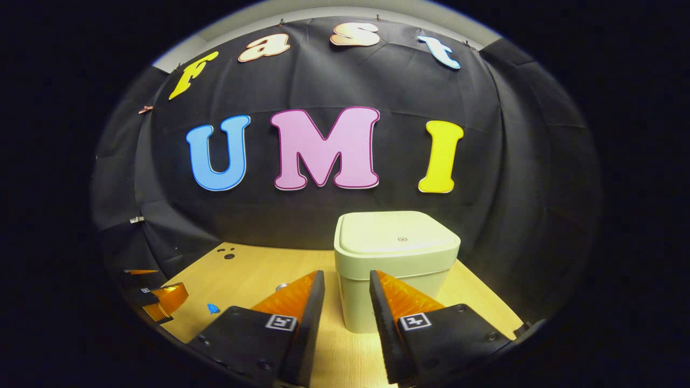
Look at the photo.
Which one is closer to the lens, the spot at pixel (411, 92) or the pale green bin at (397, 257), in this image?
the pale green bin at (397, 257)
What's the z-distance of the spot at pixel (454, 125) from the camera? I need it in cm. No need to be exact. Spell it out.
forty-seven centimetres
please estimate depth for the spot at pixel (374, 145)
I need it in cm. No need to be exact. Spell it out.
fifty-one centimetres
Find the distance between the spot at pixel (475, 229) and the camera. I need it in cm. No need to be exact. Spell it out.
sixty-four centimetres
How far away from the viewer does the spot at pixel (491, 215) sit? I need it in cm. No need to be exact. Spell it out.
fifty-eight centimetres
